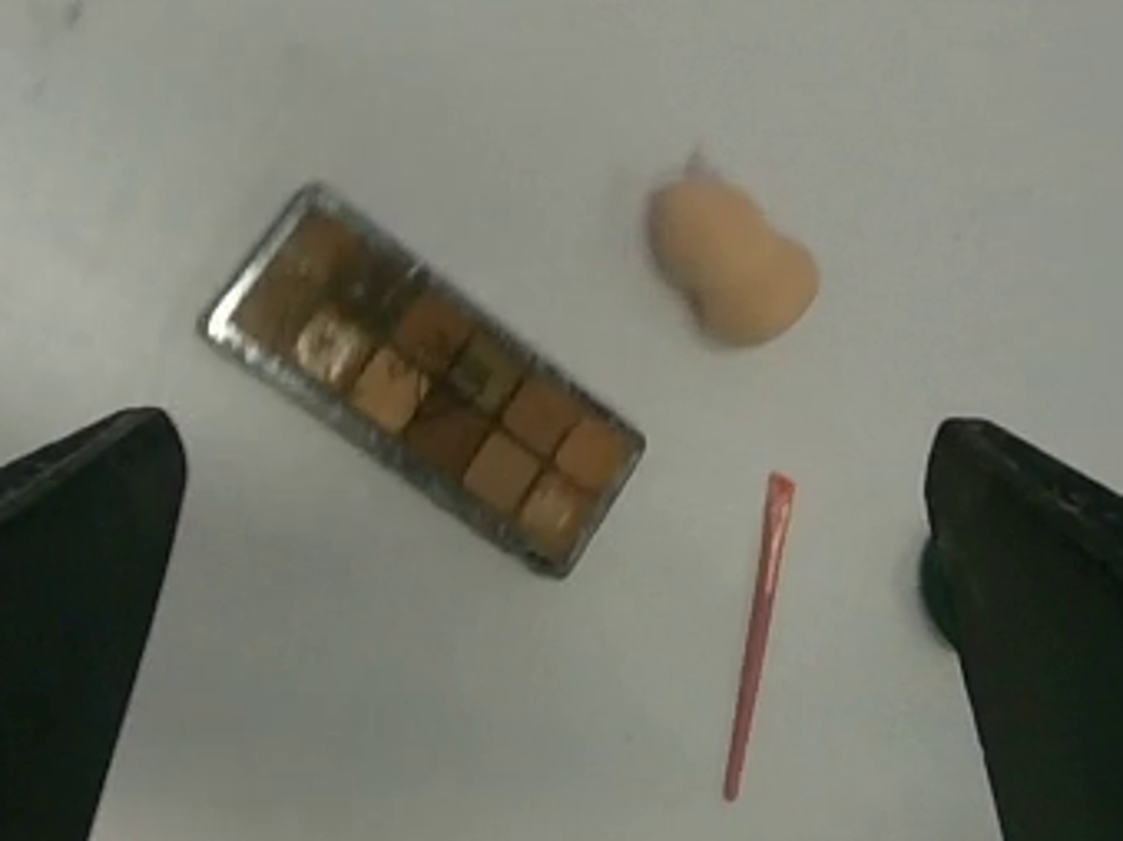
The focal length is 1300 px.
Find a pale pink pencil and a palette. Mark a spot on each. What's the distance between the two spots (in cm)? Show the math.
Pale pink pencil: at (783, 485), depth ≈ 42.7 cm
Palette: at (332, 316), depth ≈ 35.9 cm
Gap in the image plane ≈ 14.6 cm
Depth gap = 42.7 − 35.9 = 6.8 cm
Distance = √(gap in the image plane² + depth gap²) = √(14.6² + 6.8²) = 16.1 cm
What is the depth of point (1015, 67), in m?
0.486
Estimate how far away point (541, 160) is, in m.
0.397
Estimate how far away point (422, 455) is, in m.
0.370
